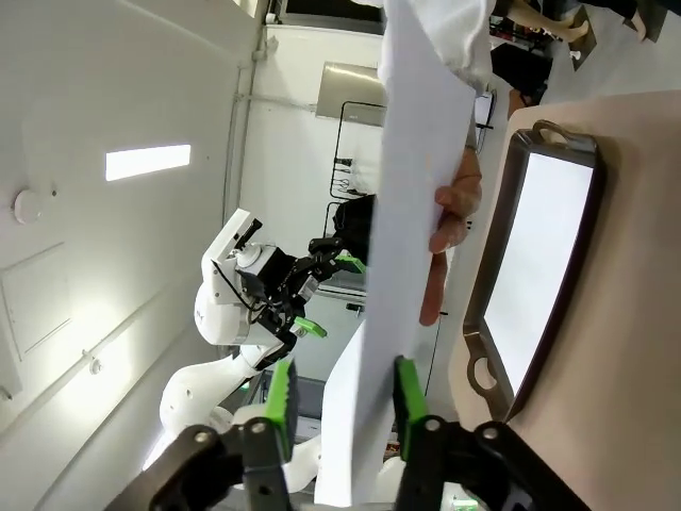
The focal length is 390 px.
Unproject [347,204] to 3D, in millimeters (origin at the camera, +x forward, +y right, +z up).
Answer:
(3856, 56, 599)

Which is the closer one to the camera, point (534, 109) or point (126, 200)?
point (534, 109)

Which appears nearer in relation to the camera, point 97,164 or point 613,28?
point 613,28

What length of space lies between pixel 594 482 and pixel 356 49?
13.008 ft

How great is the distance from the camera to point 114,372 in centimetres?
241.9

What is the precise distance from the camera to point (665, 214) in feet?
0.788

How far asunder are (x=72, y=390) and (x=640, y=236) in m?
2.755

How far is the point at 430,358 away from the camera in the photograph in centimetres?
455.7

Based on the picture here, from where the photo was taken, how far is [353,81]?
3559 mm

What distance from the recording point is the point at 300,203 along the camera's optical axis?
409.4cm

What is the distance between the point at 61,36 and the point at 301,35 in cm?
266.3

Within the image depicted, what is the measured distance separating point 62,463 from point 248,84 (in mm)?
3854

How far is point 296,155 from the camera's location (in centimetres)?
393.1

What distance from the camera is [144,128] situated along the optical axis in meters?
2.360

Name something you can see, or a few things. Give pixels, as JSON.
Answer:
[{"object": "sheet", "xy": [416, 161]}]

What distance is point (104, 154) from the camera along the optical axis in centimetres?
203.0

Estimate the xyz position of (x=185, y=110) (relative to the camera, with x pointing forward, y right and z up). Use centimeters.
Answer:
(281.1, -128.4, 126.6)

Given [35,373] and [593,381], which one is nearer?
[593,381]
